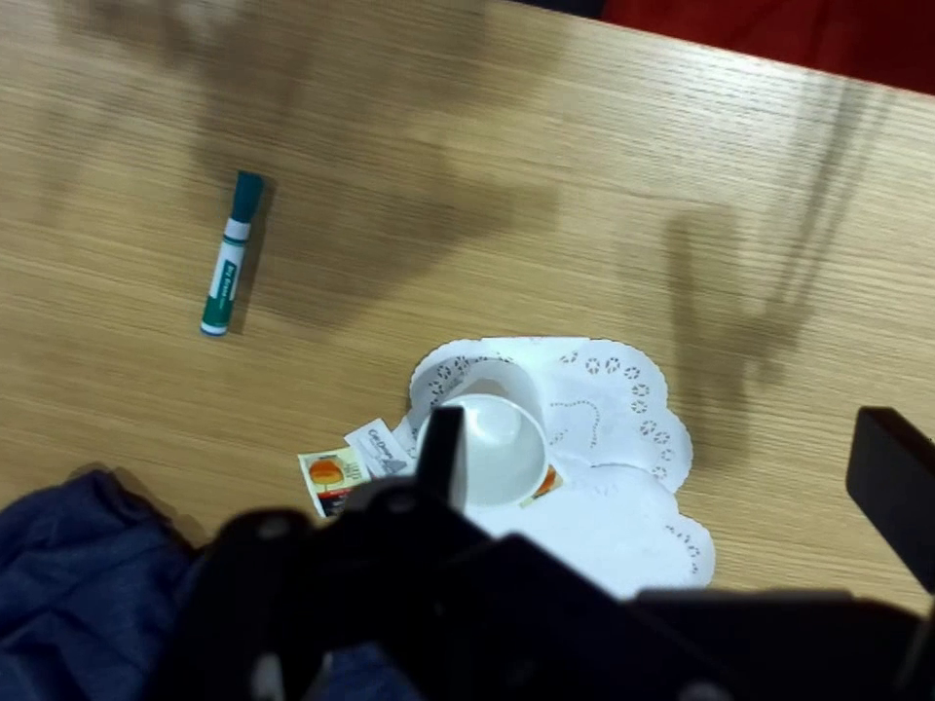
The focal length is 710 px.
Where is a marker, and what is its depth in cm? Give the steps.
Location: (249, 183)
Endpoints: (211, 335), (252, 173)
Span in pixels = sqrt((252 - 211)**2 + (335 - 173)**2) = 167 px
Physical span ~ 13.4 cm
Depth = focal length * physical span / span in pixels = 710 * 13.4 / 167 = 57.0 cm
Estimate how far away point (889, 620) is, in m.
0.09
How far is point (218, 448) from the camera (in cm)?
63.3
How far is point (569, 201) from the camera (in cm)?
53.3
